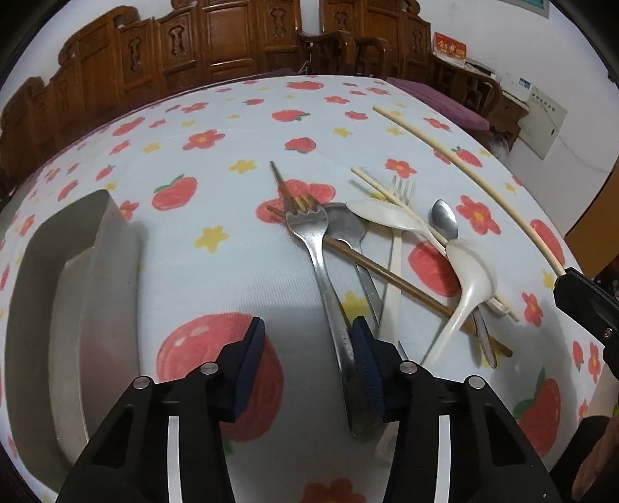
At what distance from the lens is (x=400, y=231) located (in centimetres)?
17.0

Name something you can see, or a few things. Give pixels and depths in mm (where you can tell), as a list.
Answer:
- white plastic fork (402, 194): 202 mm
- white soup spoon (470, 263): 132 mm
- white plastic spoon (387, 219): 159 mm
- metal fork (309, 228): 157 mm
- steel tray (96, 252)
- brown chopstick (387, 275): 147 mm

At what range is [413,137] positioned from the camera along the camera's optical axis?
277 millimetres

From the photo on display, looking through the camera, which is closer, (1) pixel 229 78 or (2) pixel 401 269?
(2) pixel 401 269

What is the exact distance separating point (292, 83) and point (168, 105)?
0.274m

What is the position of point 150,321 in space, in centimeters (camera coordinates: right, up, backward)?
(-10.4, -3.8, -12.8)

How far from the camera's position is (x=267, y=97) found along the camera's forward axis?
0.340 meters

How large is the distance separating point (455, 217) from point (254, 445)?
237mm

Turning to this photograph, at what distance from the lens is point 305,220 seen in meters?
0.160

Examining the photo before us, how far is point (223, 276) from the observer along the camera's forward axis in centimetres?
14.9

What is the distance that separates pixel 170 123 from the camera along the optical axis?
297 mm

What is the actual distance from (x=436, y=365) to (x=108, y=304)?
0.195 meters

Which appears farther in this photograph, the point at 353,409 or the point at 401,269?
the point at 401,269

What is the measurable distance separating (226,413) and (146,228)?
0.176 m

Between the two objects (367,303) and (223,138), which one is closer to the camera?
(367,303)

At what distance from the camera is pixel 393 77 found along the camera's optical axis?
3.175 feet

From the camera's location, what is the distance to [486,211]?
202 millimetres

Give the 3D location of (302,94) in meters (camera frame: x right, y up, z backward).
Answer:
(-0.011, 0.308, -0.355)
